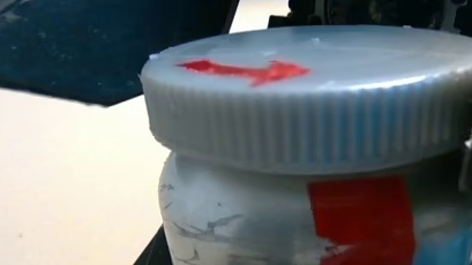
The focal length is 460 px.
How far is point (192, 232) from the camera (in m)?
0.07
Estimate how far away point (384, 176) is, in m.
0.07
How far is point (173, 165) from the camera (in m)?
0.07
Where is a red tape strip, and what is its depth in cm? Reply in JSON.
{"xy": [361, 214], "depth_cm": 6.5}
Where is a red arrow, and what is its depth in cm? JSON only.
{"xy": [279, 70], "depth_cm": 6.7}
